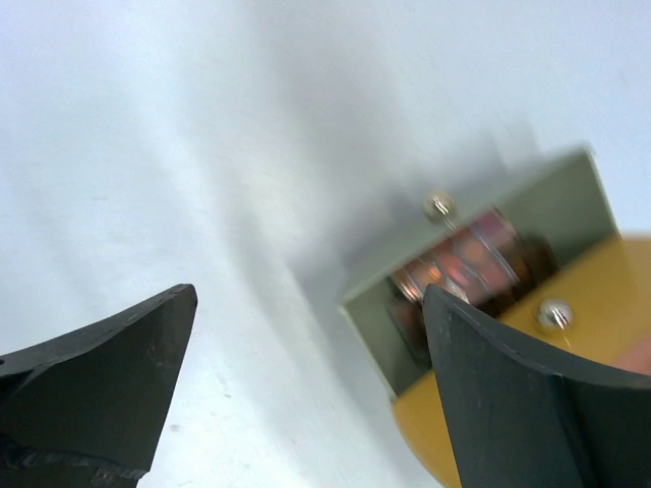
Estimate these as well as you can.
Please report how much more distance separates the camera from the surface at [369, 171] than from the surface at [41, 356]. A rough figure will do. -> 27 centimeters
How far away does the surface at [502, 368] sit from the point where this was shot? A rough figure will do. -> 9 centimeters
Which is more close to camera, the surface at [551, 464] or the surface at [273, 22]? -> the surface at [551, 464]
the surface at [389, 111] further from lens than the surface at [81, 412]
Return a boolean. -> true
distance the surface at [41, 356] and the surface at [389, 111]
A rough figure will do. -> 32 centimeters
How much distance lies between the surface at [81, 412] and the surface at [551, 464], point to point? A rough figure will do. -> 9 centimeters
